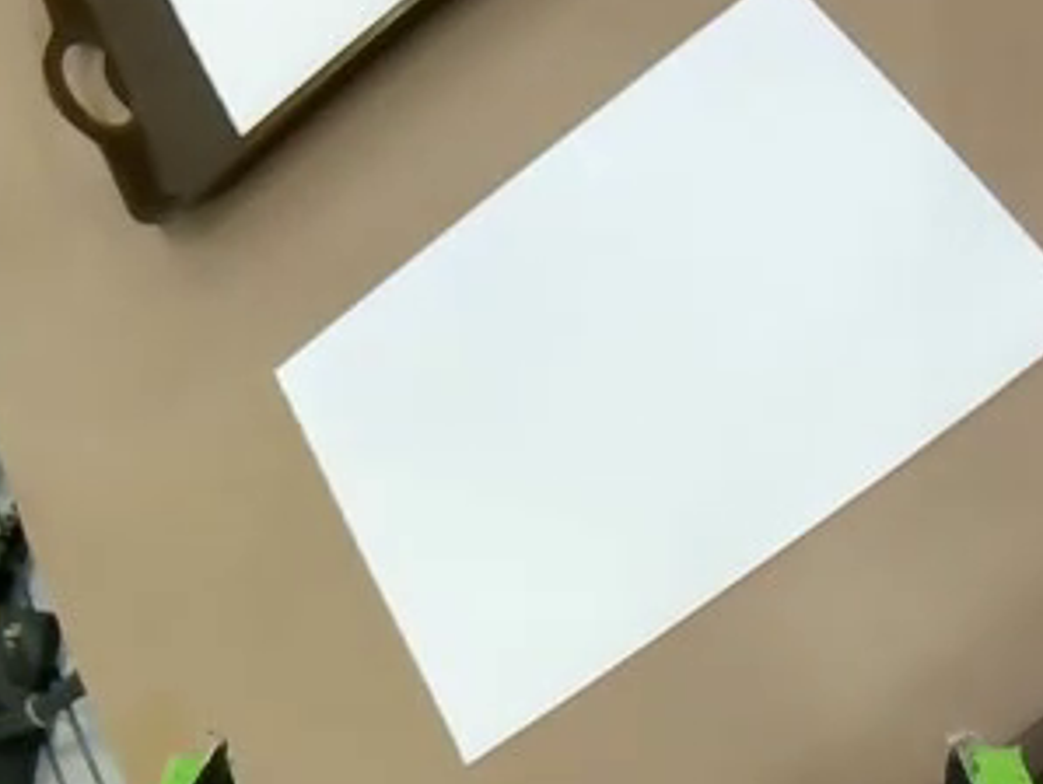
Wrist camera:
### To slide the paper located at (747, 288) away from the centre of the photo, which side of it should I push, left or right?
left

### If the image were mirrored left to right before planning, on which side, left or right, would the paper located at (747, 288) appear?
left

